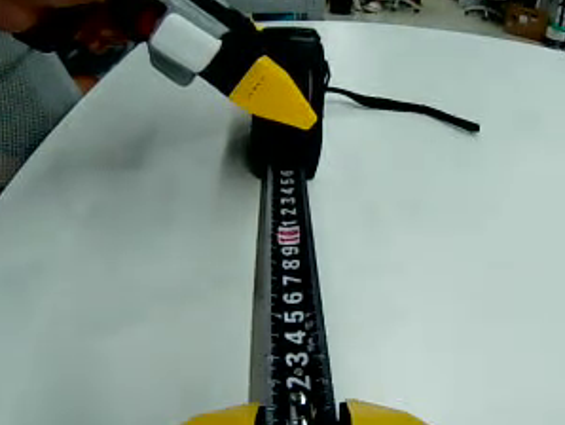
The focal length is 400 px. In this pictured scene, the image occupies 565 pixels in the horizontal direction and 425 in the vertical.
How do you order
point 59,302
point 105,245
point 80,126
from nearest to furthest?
point 59,302 < point 105,245 < point 80,126

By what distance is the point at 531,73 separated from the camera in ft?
1.47

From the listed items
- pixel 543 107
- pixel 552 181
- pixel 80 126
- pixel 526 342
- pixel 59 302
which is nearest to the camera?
pixel 526 342

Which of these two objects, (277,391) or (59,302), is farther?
(59,302)

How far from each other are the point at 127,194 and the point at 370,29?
1.562ft

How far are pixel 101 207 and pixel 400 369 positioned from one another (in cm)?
19.2

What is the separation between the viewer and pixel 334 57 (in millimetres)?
438

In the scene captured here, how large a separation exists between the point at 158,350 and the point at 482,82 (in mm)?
425

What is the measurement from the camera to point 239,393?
144 millimetres

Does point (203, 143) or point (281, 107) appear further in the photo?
point (203, 143)

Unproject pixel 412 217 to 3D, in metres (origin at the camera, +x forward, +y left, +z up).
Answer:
(0.222, -0.074, -0.003)

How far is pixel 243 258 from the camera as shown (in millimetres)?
199

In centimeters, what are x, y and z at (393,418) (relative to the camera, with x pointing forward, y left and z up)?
(8.8, -2.7, -5.1)

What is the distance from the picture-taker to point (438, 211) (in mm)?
225

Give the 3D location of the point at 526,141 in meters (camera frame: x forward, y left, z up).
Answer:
(0.297, -0.209, 0.062)

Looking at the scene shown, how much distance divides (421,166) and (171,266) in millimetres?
176

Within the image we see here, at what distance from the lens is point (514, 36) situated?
3589 millimetres

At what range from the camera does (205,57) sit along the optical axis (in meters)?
0.17

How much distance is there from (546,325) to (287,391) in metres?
0.13

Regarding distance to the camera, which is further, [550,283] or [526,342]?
[550,283]

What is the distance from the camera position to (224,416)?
91 mm

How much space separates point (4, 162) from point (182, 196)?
192mm

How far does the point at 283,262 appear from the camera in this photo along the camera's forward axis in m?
0.17
